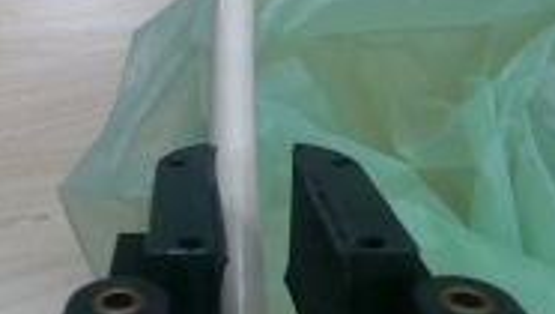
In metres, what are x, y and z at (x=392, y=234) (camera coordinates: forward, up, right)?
(0.080, -0.009, 0.013)

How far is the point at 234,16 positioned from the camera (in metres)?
0.125

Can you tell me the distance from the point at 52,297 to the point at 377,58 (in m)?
0.162

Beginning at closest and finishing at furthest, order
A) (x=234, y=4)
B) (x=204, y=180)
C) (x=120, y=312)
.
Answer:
(x=120, y=312)
(x=204, y=180)
(x=234, y=4)

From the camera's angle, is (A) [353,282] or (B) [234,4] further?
(B) [234,4]

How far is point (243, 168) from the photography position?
103 mm

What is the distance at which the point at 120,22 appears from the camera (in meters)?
0.333

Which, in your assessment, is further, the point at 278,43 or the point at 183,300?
the point at 278,43

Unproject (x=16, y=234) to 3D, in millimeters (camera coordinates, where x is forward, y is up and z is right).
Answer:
(263, -33, -111)

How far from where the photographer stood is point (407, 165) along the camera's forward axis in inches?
7.25

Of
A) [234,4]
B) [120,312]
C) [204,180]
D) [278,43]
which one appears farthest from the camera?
[278,43]

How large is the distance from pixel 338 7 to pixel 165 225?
105 mm

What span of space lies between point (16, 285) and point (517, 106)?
7.70 inches

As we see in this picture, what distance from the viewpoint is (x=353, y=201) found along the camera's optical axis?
3.48 inches

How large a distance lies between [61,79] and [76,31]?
3.2cm

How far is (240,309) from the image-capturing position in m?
0.091

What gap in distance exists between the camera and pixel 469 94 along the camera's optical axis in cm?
18.0

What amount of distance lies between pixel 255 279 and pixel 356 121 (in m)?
0.096

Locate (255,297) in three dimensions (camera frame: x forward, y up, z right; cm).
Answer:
(9.2, -2.0, -0.3)

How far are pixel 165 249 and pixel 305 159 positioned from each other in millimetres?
32

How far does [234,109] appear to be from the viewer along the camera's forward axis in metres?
0.111

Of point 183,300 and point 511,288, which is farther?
point 511,288

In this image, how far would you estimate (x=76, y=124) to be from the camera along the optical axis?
0.297 metres
